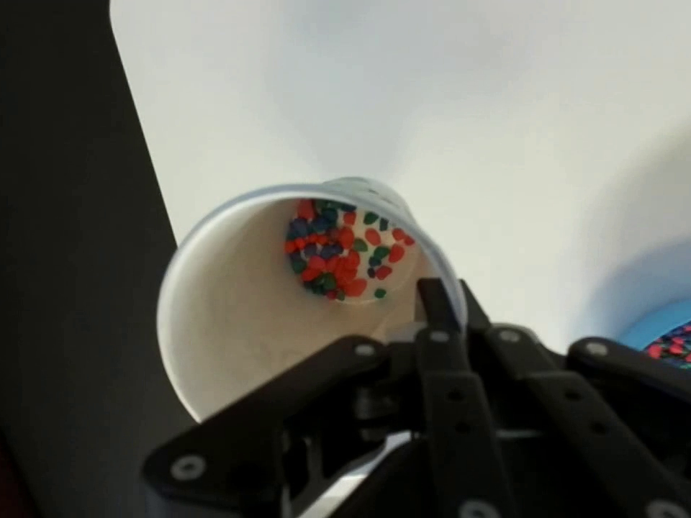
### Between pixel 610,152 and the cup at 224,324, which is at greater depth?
The more distant is pixel 610,152.

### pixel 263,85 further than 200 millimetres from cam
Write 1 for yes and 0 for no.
1

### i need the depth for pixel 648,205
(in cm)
I'd say 32.9 centimetres.

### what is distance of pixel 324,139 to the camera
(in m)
Somewhere near 0.342 metres.

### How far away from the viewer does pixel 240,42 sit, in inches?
Roughly 12.9 inches.

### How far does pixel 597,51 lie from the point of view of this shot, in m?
0.302 metres, roughly.

